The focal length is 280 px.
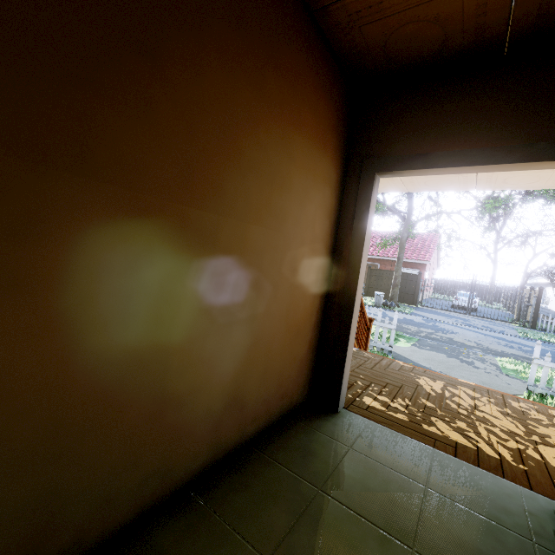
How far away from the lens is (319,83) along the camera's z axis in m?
1.90

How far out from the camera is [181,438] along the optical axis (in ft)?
4.48

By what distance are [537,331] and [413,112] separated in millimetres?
19919

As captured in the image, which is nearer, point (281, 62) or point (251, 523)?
point (251, 523)

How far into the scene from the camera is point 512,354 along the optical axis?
10203 mm

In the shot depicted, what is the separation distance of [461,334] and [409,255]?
48.7 ft

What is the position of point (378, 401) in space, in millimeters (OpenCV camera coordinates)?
(1022, 1250, 2807)

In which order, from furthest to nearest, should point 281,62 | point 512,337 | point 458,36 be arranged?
point 512,337 > point 458,36 > point 281,62

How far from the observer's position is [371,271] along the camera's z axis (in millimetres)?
22938

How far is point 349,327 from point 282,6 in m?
2.20

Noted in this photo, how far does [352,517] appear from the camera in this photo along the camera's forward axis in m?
1.45

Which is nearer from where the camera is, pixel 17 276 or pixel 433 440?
pixel 17 276

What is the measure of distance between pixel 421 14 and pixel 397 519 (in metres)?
2.83

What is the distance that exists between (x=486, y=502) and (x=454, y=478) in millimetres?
192

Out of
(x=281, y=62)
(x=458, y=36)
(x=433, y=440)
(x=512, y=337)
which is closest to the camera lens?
(x=281, y=62)

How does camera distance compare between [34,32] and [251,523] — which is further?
[251,523]

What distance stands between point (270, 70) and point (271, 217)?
2.52ft

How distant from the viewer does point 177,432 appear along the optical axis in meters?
1.34

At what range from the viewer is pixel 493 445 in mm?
2297

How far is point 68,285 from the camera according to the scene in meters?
0.88

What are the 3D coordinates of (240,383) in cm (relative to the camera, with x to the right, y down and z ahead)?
(-22, 64, 168)

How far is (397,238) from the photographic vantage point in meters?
23.1

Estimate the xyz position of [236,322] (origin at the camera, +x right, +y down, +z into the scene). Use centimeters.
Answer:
(-23, 25, 157)
